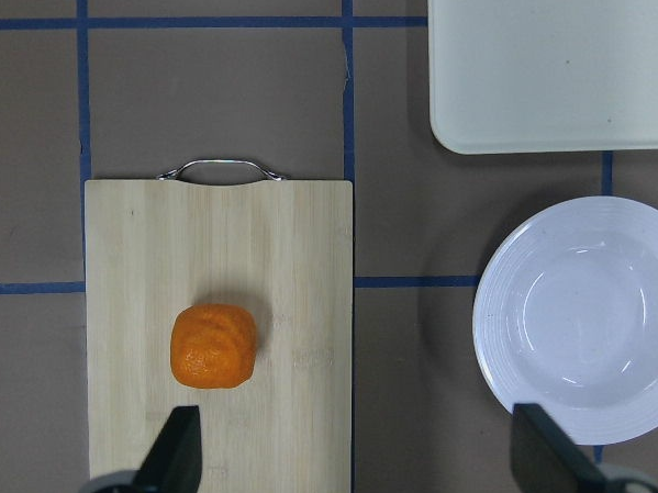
**From the wrist camera, does the orange show up left or right of the gripper?**
Left

**Camera-to-orange range? (in m)**
0.403 meters

**By how much should the gripper move forward to bring its tips level with the plate at x=566, y=316? (in m)**
0.312 meters

**left/right distance from the fingertips to the plate at x=566, y=316
(in m)**
0.222 meters to the right

